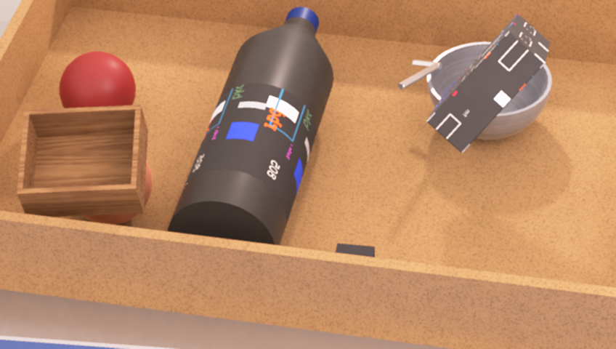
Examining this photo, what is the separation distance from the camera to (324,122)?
1.86m

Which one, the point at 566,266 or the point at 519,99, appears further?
the point at 519,99

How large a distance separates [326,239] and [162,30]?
33.6 cm

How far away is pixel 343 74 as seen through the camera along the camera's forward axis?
1913 mm

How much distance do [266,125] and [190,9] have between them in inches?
11.57

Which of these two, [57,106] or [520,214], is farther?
[57,106]

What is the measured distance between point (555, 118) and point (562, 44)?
0.299 feet

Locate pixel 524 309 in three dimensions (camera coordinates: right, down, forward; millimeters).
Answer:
(164, 102, 1598)

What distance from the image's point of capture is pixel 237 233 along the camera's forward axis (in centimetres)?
165.7

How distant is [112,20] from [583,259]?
534 millimetres

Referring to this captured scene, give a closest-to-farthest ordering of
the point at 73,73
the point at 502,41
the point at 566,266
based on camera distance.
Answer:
the point at 502,41
the point at 566,266
the point at 73,73

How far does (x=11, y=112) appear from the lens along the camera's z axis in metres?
1.86

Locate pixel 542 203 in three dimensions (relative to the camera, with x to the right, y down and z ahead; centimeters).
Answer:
(19.6, 2.5, 176.8)

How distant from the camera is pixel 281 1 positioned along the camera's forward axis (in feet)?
6.40

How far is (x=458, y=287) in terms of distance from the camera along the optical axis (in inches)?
62.92

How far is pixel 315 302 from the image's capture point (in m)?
1.64

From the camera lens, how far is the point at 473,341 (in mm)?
1630
